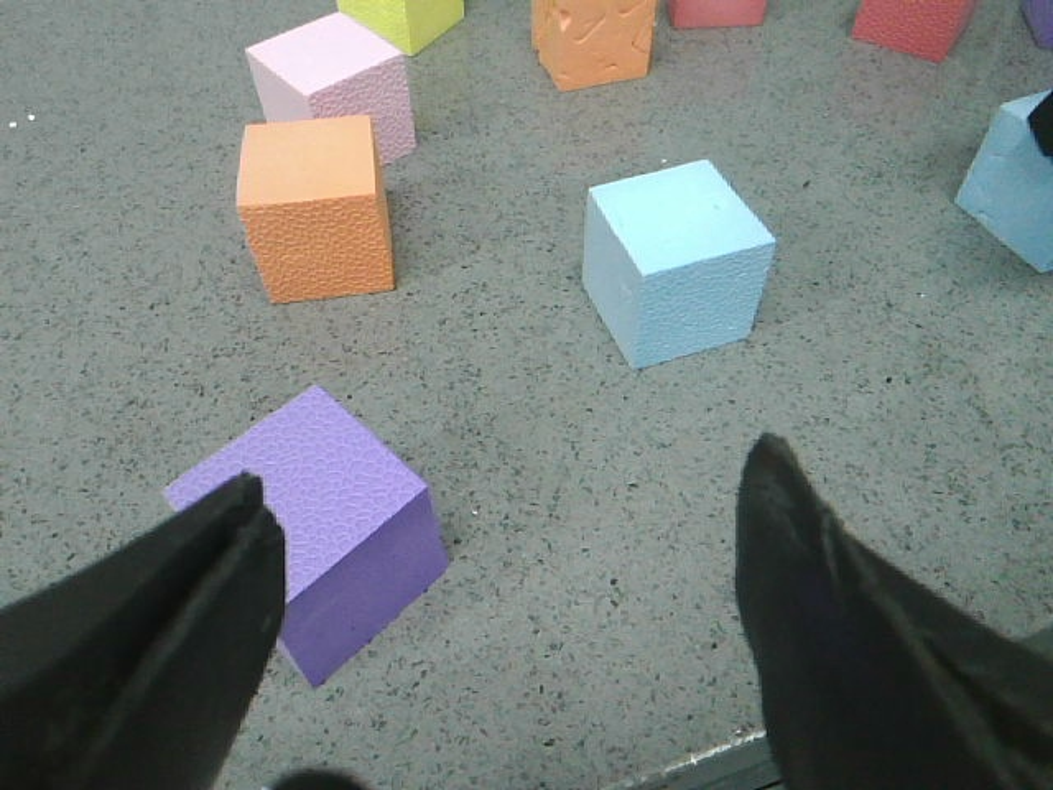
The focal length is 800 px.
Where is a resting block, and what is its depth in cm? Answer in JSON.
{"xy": [678, 254], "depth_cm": 32.2}
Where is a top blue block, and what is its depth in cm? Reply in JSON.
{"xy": [667, 213], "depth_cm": 33.8}
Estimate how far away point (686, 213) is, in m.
0.338
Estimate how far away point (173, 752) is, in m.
0.081
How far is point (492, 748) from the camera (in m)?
0.259
